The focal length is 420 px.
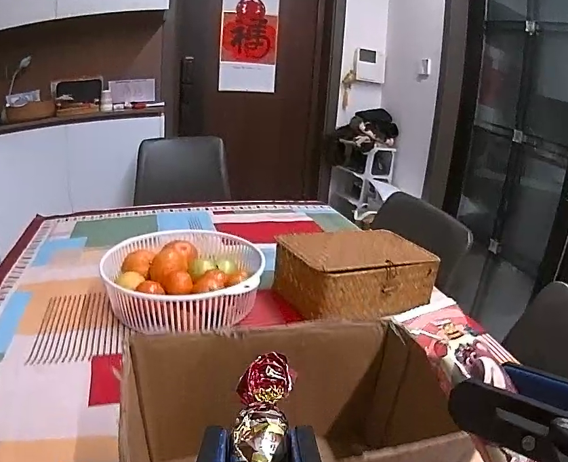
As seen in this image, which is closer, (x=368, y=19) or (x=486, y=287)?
(x=486, y=287)

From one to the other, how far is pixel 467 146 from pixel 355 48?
0.897m

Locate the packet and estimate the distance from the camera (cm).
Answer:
[459,347], 14.8 cm

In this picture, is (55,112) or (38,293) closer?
(38,293)

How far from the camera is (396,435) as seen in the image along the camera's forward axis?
0.337 metres

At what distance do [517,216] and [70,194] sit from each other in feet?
6.519

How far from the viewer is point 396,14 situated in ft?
7.121

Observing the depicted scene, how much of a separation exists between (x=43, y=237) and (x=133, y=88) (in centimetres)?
131.2

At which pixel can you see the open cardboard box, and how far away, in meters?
(194,394), 0.320 meters

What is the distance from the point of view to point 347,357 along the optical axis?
0.351 meters

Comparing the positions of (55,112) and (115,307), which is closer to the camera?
(115,307)

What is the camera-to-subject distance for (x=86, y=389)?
428 mm

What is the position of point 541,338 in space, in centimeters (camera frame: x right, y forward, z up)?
(46.2, 62.2, -16.0)

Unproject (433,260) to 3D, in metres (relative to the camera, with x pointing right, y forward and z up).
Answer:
(0.252, 0.674, -0.041)

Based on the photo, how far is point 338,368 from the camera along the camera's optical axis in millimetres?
353

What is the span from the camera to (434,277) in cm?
69.2

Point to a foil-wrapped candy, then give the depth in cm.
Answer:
[261, 445], 10.5 cm

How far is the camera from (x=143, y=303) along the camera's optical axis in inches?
20.49

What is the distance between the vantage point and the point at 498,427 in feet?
0.360

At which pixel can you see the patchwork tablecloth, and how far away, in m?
[5, 414], 0.363 m

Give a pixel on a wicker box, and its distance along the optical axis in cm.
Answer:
(357, 272), 59.9 cm

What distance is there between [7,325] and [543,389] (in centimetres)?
66.5
